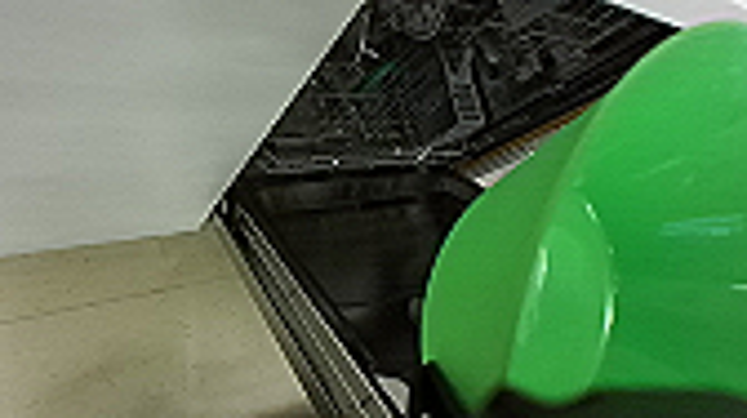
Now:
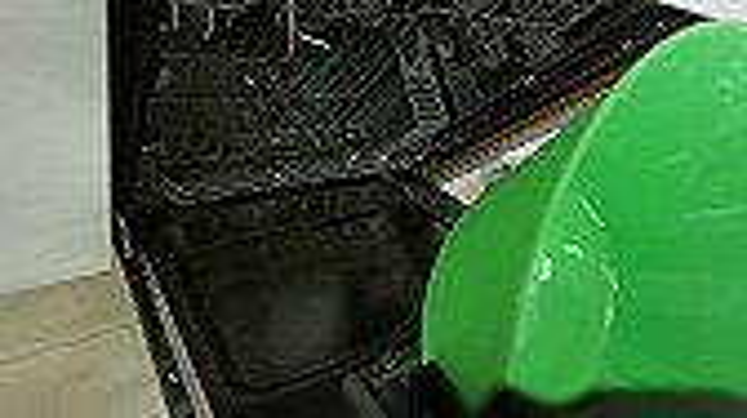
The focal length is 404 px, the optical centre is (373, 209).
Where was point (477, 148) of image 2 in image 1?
[505, 148]
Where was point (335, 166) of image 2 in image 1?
[385, 156]
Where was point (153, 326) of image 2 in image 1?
[255, 269]
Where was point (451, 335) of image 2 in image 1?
on the gripper
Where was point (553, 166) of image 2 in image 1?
on the gripper
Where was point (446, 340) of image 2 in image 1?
on the gripper
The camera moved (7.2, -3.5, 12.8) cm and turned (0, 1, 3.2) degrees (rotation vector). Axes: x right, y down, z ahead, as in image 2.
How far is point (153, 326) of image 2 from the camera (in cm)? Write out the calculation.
Match in image 1: (255, 269)
Lens distortion: small
With the camera's turn undone = (255, 269) rotated by (0, -1, -3.2) degrees = (251, 276)
Shift in x = 251 - 153 = 98 px
Pixels from centre = 251 - 373 = -122 px
Depth = (focal length * move right - pixels from centre * move ahead) / shift = (404 * 7.2 - (-122) * 12.8) / 98 = (2908.8 - (-1561.6)) / 98 = 4470.4 / 98 = 45.6 cm
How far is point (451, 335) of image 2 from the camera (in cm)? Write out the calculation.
Match in image 1: it moves with the camera, so can't triangulate
Depth: about 12.0 cm
